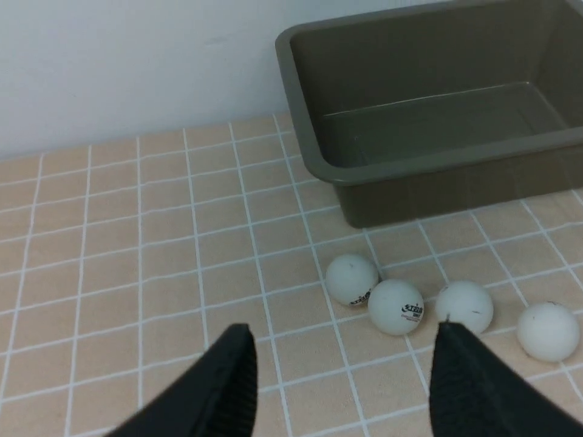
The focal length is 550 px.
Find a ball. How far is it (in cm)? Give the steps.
Location: (395, 302)
Edges: (368, 307), (424, 307)
Span in pixels = 424 - 368 = 56 px
Real span ≈ 3.9 cm
Distance = focal length × real span / span in pixels = 550 × 3.9 / 56 = 38.3 cm
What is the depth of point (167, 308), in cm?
42.9
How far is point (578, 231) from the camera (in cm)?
46.1
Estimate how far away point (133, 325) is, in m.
0.42
